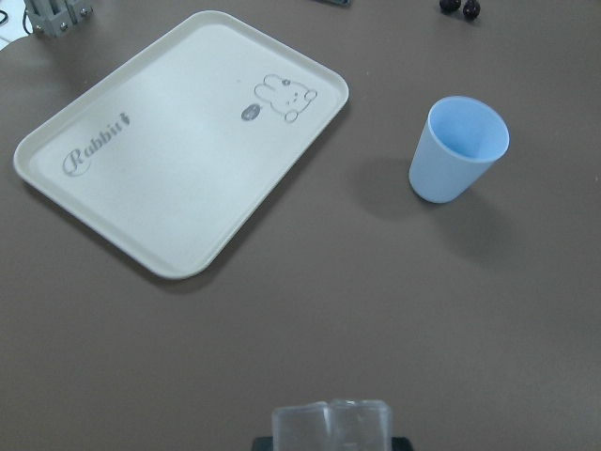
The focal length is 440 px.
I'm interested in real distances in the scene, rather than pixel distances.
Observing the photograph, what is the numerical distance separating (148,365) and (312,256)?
0.545 feet

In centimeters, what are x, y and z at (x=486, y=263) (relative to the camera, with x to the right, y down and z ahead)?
(18.3, 3.5, 43.0)

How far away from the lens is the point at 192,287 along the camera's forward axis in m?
0.378

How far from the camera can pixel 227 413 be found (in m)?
0.333

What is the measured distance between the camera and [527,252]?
1.451 feet

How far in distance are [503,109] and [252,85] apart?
312 millimetres

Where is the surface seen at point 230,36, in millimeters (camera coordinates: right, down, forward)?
(-87, -237, 541)

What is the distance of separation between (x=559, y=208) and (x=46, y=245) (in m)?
0.514

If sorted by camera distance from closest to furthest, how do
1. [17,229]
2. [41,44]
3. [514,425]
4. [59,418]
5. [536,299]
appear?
[59,418], [514,425], [17,229], [536,299], [41,44]

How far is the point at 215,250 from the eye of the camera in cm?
39.3

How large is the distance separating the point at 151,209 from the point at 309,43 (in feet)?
0.992

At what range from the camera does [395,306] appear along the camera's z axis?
394mm

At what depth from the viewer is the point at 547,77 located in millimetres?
586

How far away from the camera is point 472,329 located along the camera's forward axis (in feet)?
1.289

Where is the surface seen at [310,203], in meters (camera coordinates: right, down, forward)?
(0.009, -0.025, 0.437)

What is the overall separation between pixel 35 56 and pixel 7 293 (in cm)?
28.2

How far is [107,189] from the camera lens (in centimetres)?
41.3

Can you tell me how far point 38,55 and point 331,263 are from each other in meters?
0.400

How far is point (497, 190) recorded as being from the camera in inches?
18.80

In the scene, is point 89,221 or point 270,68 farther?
point 270,68

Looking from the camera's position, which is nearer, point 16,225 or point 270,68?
point 16,225

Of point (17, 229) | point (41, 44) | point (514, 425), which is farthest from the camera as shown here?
point (41, 44)
